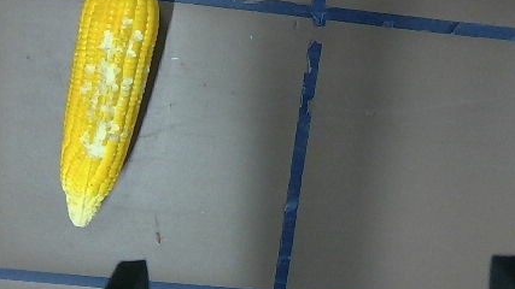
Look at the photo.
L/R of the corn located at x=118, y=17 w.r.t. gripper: left
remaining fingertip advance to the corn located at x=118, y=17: 20 cm
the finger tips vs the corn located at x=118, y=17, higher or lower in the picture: lower
